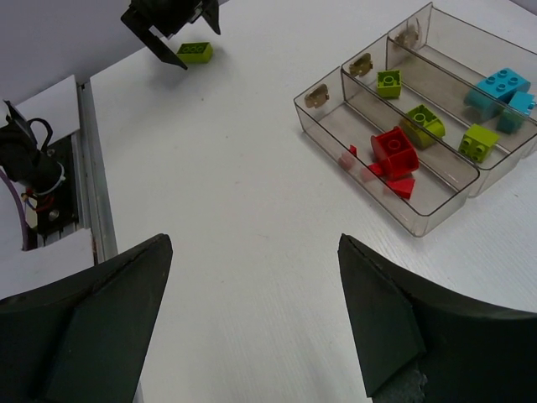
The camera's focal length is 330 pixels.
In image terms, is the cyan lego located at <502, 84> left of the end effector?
No
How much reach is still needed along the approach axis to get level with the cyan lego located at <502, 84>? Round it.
27 cm
